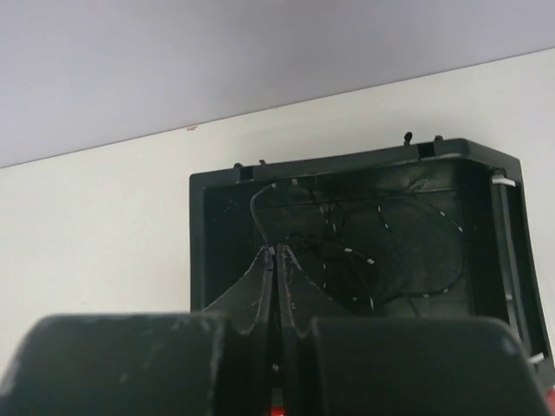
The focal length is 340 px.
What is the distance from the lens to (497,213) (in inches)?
6.87

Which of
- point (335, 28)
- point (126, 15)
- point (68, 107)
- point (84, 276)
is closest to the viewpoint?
point (126, 15)

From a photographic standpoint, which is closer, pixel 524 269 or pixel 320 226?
pixel 524 269

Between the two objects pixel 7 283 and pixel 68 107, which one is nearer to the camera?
pixel 68 107

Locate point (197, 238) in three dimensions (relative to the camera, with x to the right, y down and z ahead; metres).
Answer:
(-0.043, 0.014, 0.181)

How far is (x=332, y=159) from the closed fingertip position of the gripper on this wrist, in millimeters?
56

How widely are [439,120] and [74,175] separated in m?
0.31

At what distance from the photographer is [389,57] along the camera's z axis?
21.5cm

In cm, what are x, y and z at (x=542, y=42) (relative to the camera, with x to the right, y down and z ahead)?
(16.7, -10.8, 21.2)

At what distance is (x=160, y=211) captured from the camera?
280 mm

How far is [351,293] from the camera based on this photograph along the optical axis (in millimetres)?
227

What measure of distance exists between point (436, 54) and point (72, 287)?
33.8 centimetres

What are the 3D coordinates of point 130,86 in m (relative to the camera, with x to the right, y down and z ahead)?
(-0.097, -0.083, 0.220)

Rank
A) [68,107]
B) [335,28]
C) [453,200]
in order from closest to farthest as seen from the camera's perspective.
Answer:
[335,28], [453,200], [68,107]

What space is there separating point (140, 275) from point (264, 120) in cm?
16.2

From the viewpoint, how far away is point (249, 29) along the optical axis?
0.591 feet

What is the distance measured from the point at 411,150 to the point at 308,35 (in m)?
0.09

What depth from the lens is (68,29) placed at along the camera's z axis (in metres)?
0.17

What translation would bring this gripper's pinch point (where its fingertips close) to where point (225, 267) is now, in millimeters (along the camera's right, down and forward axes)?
(-29, 13, 43)

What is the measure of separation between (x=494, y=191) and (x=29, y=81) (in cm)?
27.7

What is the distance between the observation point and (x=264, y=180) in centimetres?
17.8

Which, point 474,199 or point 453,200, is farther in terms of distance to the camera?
point 453,200

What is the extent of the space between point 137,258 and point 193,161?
0.307 ft

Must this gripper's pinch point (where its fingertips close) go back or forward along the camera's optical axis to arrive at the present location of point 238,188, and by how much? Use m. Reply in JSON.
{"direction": "forward", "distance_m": 0.036}

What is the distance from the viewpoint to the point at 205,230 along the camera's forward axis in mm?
181

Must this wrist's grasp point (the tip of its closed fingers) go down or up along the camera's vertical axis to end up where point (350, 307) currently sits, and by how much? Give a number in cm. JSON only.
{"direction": "down", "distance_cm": 4.6}

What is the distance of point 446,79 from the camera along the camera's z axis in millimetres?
234
